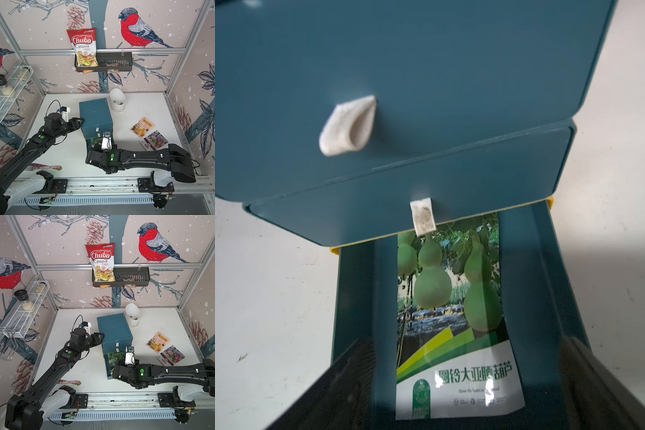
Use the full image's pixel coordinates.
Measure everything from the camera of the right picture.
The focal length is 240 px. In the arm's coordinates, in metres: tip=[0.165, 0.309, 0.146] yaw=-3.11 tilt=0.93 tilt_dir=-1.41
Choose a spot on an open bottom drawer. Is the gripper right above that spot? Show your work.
Open bottom drawer: pixel (539, 297)
Where the gripper would land: (488, 346)
Gap right in the picture ≈ 0.048 m
Gap up in the picture ≈ 0.039 m
Picture right, in the arm's axes = (cos(yaw), sin(yaw)) = (cos(-3.11), sin(-3.11)) = (-1.000, -0.032)
Picture up, in the arm's axes = (-sin(yaw), cos(yaw)) = (0.032, -1.000)
Move = gap right · picture right + gap up · picture up = 0.048 · (-1.000, -0.032) + 0.039 · (0.032, -1.000) = (-0.047, -0.041) m
New position = tip + move = (0.165, 0.309) + (-0.047, -0.041) = (0.118, 0.268) m
Distance to move = √((-0.047)² + (-0.041)²) = 0.062 m
Lined up (within 0.02 m)? 0.062 ≥ 0.02, so no
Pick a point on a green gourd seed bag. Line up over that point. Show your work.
Green gourd seed bag: pixel (454, 316)
Where the gripper would land: (488, 346)
Gap right in the picture ≈ -0.032 m
Gap up in the picture ≈ 0.023 m
Picture right, in the arm's axes = (cos(yaw), sin(yaw)) = (cos(-3.11), sin(-3.11)) = (-1.000, -0.032)
Picture up, in the arm's axes = (-sin(yaw), cos(yaw)) = (0.032, -1.000)
Move = gap right · picture right + gap up · picture up = -0.032 · (-1.000, -0.032) + 0.023 · (0.032, -1.000) = (0.033, -0.022) m
New position = tip + move = (0.165, 0.309) + (0.033, -0.022) = (0.198, 0.287) m
Distance to move = √(0.033² + (-0.022)²) = 0.040 m
Already lined up (within 0.02 m)? 0.040 ≥ 0.02, so no
